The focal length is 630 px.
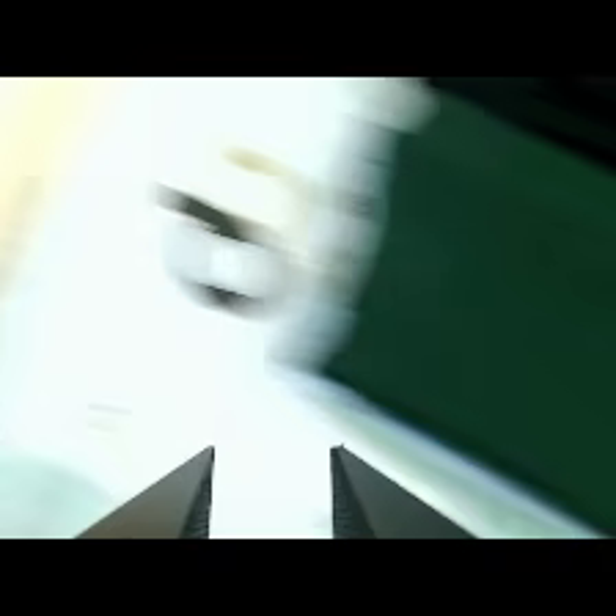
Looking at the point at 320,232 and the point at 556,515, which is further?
the point at 320,232

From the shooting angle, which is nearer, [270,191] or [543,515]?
[543,515]

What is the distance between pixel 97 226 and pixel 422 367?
9.78 inches

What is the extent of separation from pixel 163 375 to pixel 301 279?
0.366ft

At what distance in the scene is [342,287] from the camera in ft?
1.369

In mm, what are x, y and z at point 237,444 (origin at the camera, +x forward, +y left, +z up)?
(394, 18, -63)

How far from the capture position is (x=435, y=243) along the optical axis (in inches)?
16.43

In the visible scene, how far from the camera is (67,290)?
44.4 centimetres

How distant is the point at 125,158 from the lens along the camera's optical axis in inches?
18.55

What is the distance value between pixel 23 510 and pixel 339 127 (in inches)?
13.30

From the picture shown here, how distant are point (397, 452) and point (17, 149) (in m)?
0.357

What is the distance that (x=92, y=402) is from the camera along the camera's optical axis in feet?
1.364

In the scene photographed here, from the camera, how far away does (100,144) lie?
1.566 feet

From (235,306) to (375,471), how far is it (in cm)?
26.3

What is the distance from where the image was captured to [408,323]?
404 mm

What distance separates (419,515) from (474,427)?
0.254 meters

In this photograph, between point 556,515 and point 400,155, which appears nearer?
point 556,515

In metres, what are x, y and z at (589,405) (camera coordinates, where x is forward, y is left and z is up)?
(0.379, -0.193, -0.037)

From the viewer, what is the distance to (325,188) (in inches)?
17.45

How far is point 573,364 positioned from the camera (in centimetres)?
38.6

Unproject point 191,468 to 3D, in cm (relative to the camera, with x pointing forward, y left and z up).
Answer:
(17.3, 2.1, -3.5)
